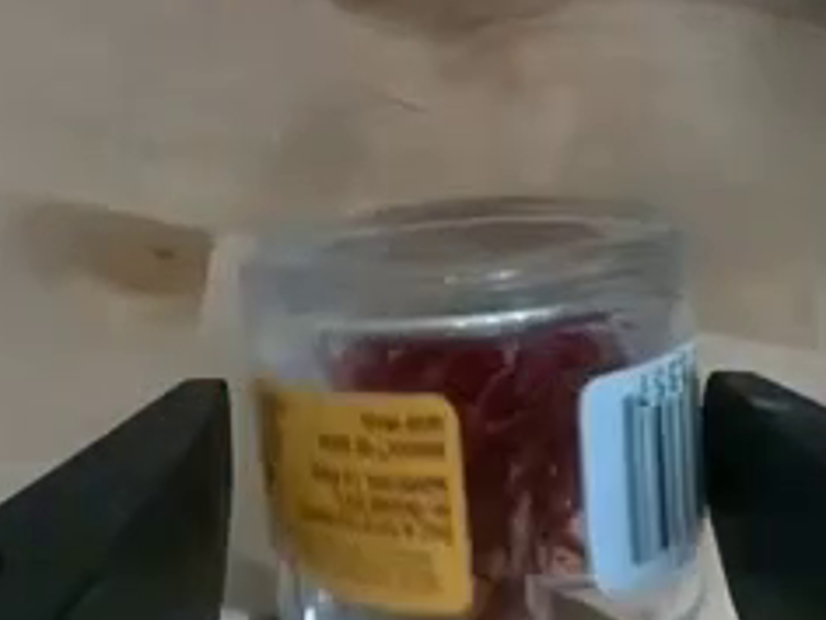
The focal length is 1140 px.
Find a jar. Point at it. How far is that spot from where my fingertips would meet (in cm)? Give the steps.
Where the fingertips would meet: at (493, 439), depth ~ 10.9 cm
Jar: at (470, 327), depth ~ 9.0 cm
Ahead = object depth - fingertip depth = 9.0 - 10.9 = -1.9 cm
Right of the fingertips ~ -0.4 cm
Down from the fingertips ~ -1.2 cm
Distance = sqrt(ahead**2 + right**2 + down**2) = sqrt((-1.9)**2 + (-0.4)**2 + (-1.2)**2) = 2.3 cm
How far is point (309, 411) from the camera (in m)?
0.10
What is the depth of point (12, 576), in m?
0.07
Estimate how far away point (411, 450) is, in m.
0.09
